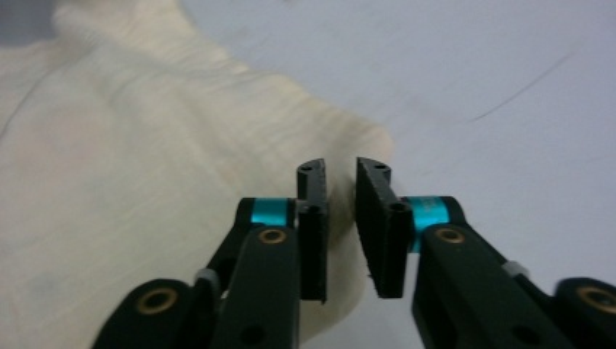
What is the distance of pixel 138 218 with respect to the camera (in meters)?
0.150

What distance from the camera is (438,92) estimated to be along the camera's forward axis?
192 millimetres

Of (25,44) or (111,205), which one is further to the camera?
(25,44)

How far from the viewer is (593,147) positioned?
171mm

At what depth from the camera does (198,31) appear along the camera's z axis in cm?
22.2

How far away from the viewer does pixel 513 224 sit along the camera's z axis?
15.1cm

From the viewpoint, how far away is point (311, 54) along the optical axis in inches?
8.25

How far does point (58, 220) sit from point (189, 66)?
11.3 centimetres

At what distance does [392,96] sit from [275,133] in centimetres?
7.6

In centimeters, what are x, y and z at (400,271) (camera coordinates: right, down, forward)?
(2.3, 2.4, 7.9)

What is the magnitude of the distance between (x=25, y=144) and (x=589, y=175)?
1.008ft

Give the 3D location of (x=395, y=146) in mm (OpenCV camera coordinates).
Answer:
(48, -15, 173)

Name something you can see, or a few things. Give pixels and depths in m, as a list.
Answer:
- cloth [146, 146]: 0.172 m

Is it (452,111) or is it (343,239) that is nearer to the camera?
(343,239)

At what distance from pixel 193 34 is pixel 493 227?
0.219m

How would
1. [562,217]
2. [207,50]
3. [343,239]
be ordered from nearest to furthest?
1. [343,239]
2. [562,217]
3. [207,50]

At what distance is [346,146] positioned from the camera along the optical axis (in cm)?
16.2

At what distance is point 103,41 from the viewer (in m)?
0.208
